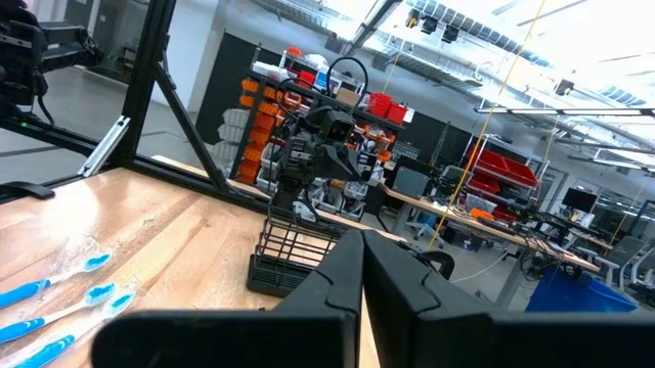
What distance separates the surface at (400, 119) from the camera? (in meters) Leave out the unit.
Answer:
2.38
What's the depth to the surface at (630, 219)? (in meters) Leave out the unit.
Answer:
4.51
Depth of the surface at (181, 15) from the viewer? (in meters) Leave out the unit.
Answer:
4.82
Give me the range from the camera to the surface at (223, 291). (in meters) Leave out the unit.
Answer:
0.43
Camera distance of the surface at (170, 264)? (in meters) Leave out the unit.
Answer:
0.44
What's the camera's distance to the surface at (76, 301)? (in meters) Leave out the unit.
Answer:
0.32
